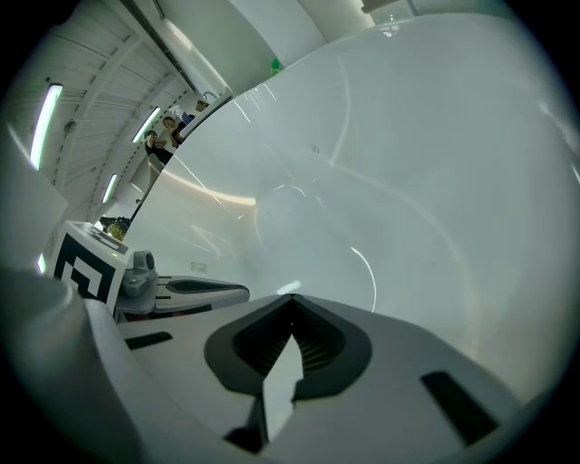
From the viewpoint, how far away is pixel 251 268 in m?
0.520

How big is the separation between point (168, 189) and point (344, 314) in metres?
0.806

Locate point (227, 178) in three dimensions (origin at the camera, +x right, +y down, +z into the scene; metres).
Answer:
(-0.371, -0.296, 0.713)

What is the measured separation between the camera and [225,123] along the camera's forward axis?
23.36 inches

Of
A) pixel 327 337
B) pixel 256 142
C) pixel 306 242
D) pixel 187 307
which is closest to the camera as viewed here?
pixel 327 337

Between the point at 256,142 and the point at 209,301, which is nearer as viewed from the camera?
the point at 209,301

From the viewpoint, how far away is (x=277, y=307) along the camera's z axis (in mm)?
82

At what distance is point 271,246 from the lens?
53.3 cm

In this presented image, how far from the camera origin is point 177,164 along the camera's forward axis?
1.944 feet

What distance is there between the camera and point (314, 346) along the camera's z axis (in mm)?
73

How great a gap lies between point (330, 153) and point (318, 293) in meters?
0.356

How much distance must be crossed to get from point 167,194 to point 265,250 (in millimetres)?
533

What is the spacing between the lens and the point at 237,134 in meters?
0.613

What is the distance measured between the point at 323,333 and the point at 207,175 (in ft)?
2.844

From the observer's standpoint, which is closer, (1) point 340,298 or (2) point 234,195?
(1) point 340,298

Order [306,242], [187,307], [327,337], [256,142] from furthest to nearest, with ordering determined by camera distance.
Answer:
[256,142]
[306,242]
[187,307]
[327,337]

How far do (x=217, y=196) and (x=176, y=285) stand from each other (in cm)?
72.6

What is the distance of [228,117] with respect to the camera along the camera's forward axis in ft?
1.889

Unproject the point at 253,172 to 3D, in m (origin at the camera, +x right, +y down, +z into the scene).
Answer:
(-0.215, -0.318, 0.713)

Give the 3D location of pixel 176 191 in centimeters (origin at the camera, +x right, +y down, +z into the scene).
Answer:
(-57.7, -19.1, 55.1)

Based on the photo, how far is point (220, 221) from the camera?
2.170 feet

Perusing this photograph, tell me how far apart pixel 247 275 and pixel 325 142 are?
504 mm

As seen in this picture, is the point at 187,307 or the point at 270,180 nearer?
the point at 187,307
